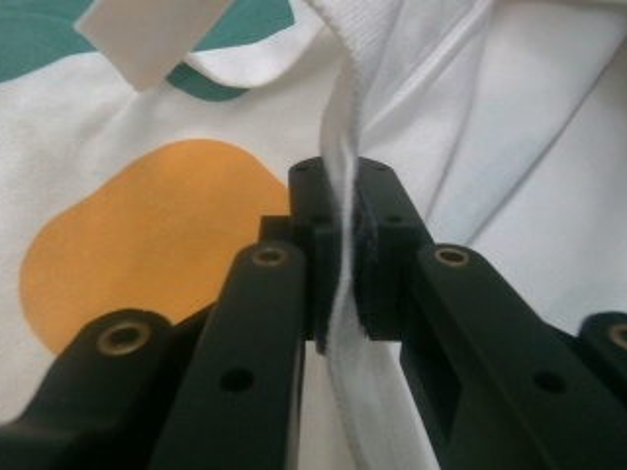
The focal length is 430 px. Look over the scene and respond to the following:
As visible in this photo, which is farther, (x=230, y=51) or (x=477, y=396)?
(x=230, y=51)

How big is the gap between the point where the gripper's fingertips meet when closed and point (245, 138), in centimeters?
8.2

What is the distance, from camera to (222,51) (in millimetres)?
179

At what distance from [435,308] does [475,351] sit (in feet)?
0.040

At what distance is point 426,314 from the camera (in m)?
0.074

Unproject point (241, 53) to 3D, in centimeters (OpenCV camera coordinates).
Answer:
(-3.1, -7.7, 18.0)

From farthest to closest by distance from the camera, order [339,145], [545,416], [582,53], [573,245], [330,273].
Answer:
1. [582,53]
2. [573,245]
3. [339,145]
4. [330,273]
5. [545,416]

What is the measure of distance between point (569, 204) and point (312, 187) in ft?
0.425

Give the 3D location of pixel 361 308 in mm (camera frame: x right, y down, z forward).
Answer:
(10, 15, 90)

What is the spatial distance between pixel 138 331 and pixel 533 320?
5.9cm

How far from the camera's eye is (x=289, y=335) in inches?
2.43

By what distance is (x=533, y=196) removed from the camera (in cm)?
17.8

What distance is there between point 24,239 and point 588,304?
206mm

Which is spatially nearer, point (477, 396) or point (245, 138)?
point (477, 396)

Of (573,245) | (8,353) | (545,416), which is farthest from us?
(573,245)

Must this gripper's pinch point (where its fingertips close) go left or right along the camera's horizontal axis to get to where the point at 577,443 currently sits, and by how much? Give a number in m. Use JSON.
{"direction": "right", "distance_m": 0.025}

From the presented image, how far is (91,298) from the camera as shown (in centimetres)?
14.1

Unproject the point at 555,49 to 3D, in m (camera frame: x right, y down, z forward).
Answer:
(0.110, -0.084, 0.194)

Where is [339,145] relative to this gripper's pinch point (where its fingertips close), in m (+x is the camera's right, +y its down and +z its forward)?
(0.004, -0.018, 0.001)

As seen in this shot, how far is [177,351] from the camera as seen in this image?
65 millimetres

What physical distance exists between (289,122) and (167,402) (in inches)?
5.47

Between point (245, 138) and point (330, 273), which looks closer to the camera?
point (330, 273)

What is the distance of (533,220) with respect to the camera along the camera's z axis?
174 millimetres

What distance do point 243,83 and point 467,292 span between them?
141mm

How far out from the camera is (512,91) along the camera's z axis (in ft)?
0.607

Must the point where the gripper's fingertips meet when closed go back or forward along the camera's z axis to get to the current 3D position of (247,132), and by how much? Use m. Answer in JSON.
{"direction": "forward", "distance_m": 0.069}

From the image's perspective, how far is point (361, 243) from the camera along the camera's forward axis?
89mm
